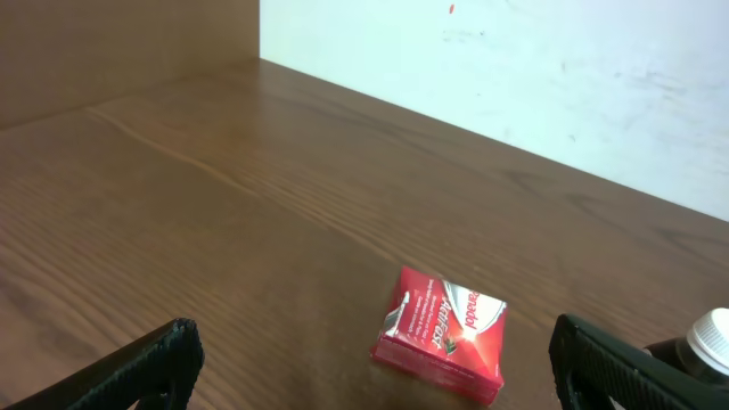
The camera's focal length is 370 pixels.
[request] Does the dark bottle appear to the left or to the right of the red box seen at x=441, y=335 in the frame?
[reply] right
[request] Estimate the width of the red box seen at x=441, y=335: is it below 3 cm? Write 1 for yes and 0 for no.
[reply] 0
